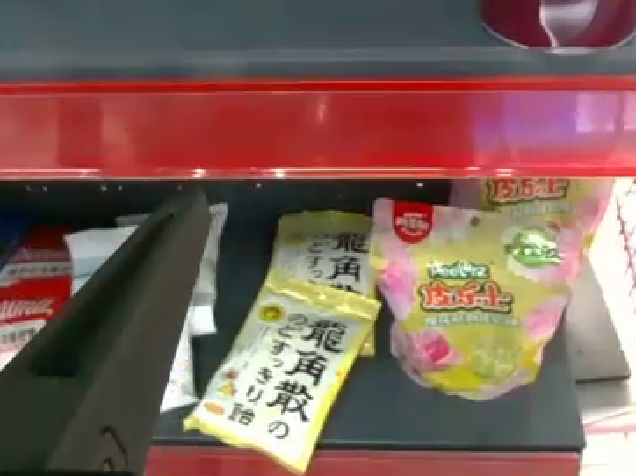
With the camera unmoved, the horizontal direction the pink-and-yellow bag at 482,292 must move in to be centred is left.
With the pink-and-yellow bag at 482,292 as the reference, the yellow bag at 297,359 lies to the left in the picture.
